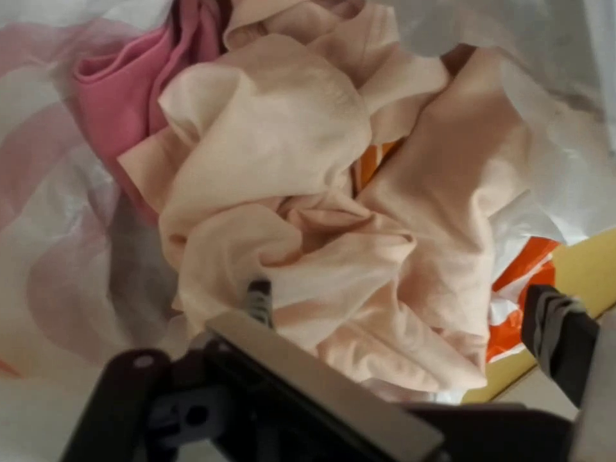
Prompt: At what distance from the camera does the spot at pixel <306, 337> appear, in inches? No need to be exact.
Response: 8

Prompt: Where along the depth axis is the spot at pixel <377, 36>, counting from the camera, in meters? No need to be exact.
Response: 0.19

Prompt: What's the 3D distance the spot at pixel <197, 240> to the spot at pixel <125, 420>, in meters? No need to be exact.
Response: 0.10

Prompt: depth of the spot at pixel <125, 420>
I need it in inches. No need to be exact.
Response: 3

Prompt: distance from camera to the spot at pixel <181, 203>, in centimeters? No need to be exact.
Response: 20

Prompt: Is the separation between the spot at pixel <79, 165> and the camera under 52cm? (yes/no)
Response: Yes.

